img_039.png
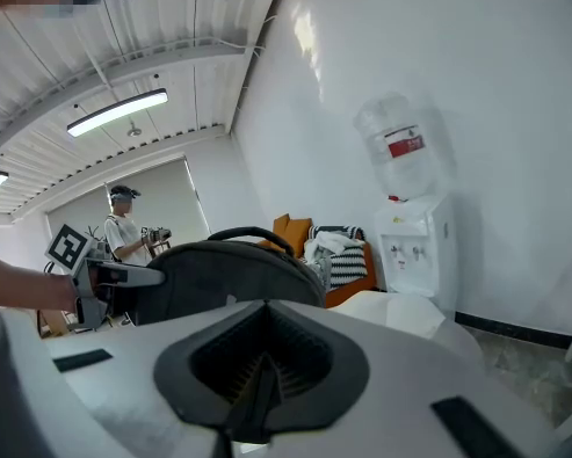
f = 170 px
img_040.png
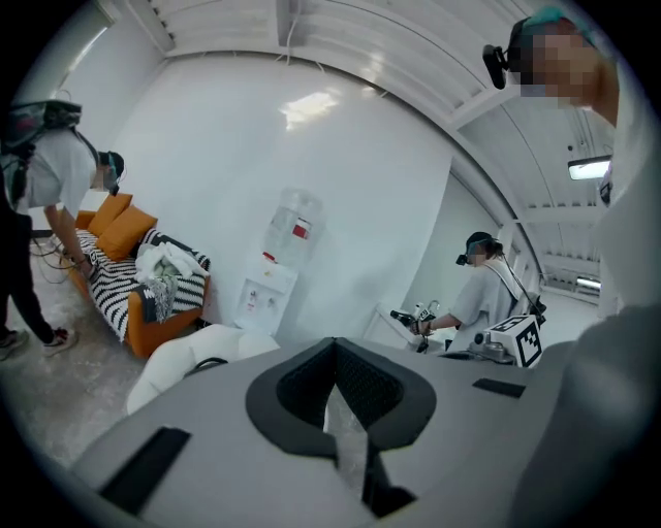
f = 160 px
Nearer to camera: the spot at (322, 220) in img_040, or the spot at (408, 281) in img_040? Looks like the spot at (322, 220) in img_040.
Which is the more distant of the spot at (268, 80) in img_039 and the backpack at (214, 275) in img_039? That would be the spot at (268, 80) in img_039.
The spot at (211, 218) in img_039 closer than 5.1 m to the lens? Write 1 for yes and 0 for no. 1
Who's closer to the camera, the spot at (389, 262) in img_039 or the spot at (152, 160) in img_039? The spot at (389, 262) in img_039, I think.
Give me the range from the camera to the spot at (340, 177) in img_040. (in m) Around 1.10 m.
